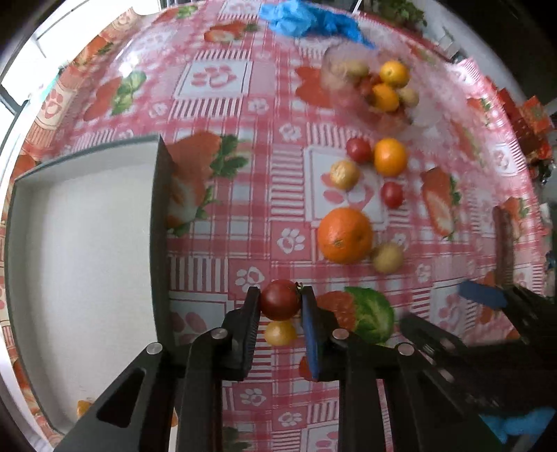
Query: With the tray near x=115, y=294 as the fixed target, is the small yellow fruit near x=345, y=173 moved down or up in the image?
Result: down
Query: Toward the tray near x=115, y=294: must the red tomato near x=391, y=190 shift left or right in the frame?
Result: left
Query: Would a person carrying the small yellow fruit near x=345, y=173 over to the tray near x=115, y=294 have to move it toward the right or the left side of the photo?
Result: left
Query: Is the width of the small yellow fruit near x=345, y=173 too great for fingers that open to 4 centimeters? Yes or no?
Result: no
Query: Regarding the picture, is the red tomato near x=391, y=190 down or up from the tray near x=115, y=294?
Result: up
